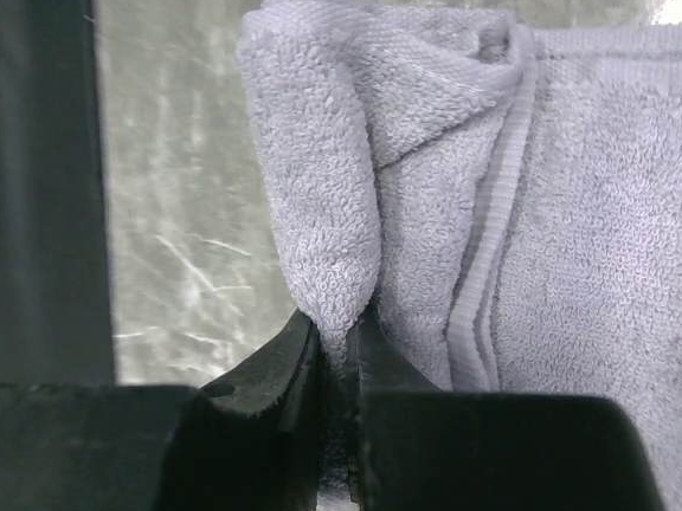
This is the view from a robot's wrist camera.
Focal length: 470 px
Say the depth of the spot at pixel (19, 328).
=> 248 millimeters
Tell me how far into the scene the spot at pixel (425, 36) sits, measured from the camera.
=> 109 millimeters
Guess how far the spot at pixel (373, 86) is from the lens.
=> 111 millimeters
